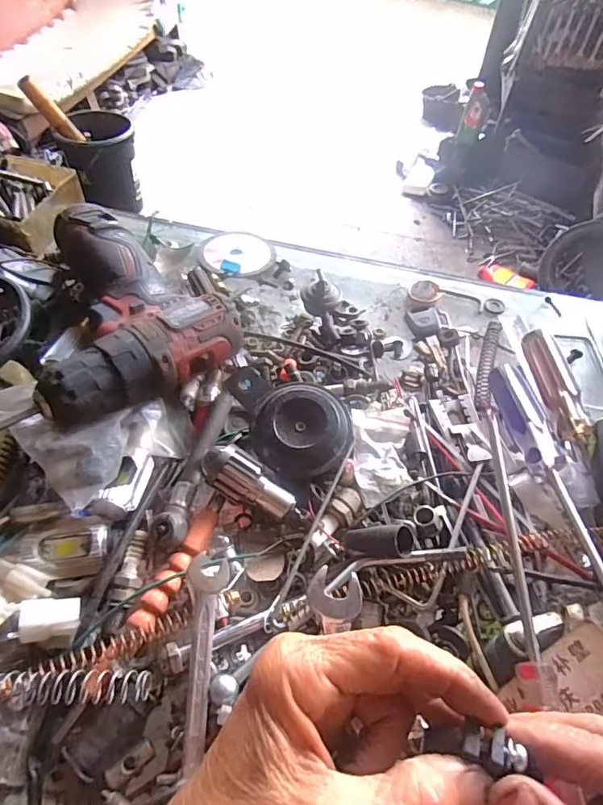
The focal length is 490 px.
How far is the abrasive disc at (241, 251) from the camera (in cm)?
49.1
